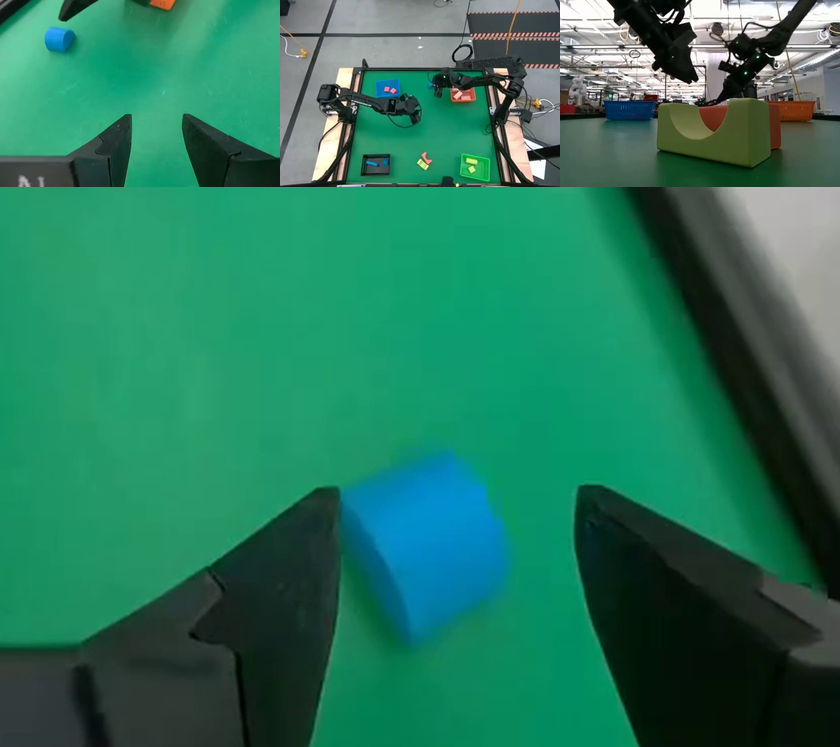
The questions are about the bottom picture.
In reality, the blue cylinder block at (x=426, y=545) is 35 mm wide.
